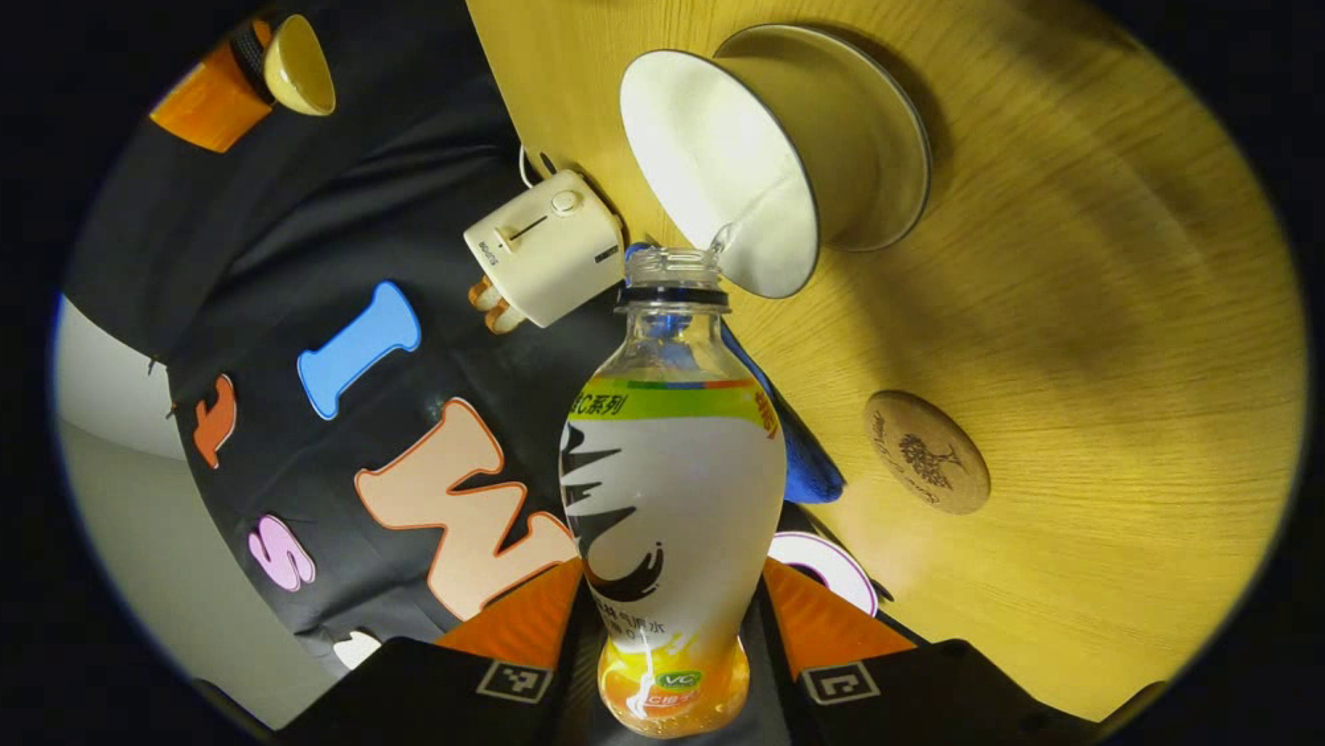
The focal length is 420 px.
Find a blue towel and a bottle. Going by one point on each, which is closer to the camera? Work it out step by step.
Blue towel: pixel (811, 470), depth: about 37.9 cm
Bottle: pixel (669, 437), depth: about 8.8 cm
Compare the depths: 8.8 < 37.9
Closer: bottle
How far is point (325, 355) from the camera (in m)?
0.599
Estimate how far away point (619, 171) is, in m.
0.355
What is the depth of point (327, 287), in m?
0.573
